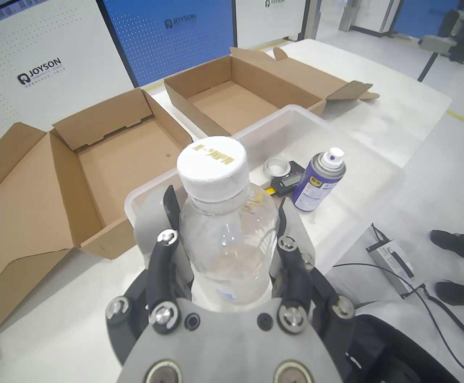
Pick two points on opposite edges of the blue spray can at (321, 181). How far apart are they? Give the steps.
True size ≈ 4.3 cm
Opposite edges: (306, 168), (331, 190)
Size in the image = √((331 - 306)² + (190 - 168)²) = 33 px
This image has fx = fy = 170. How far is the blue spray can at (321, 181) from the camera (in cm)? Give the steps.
Distance from the camera = focal length · true size / size in the image = 170 · 4.3 / 33 = 22.2 cm
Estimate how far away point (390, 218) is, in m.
1.014
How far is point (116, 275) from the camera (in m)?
0.248
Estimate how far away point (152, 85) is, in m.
2.156
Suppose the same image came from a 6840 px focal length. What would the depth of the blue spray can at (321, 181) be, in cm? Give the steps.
Distance from the camera = focal length · true size / size in the image = 6840 · 4.3 / 33 = 891.3 cm
